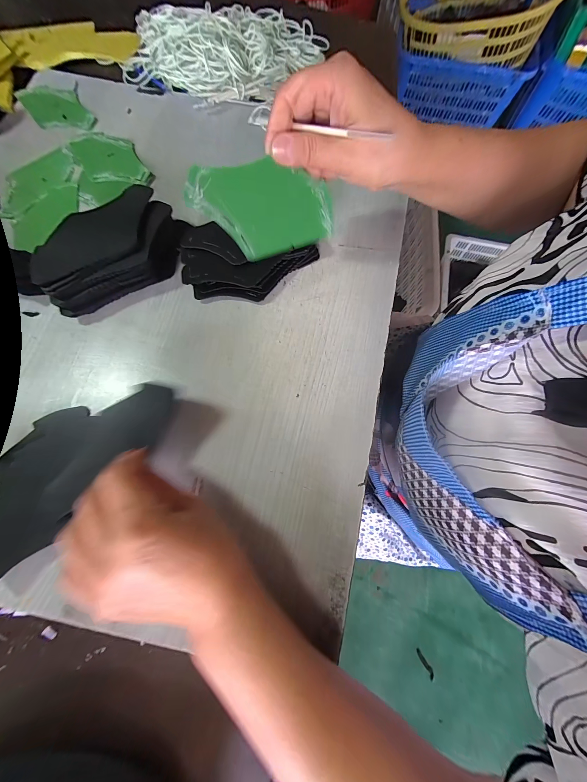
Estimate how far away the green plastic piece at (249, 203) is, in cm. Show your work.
Endpoints: (186, 203), (331, 203)
True size: about 13.0 cm
Size in the image = 331 - 186 = 145 px
Focal length: about 260 px
Distance from the camera = focal length * true size / size in the image = 260 * 13.0 / 145 = 23.3 cm
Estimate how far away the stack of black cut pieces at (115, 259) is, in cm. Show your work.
Endpoints: (38, 286), (176, 220)
True size: about 16.5 cm
Size in the image = sqrt((176 - 38)^2 + (286 - 220)^2) = 153 px
Distance from the camera = focal length * true size / size in the image = 260 * 16.5 / 153 = 28.0 cm
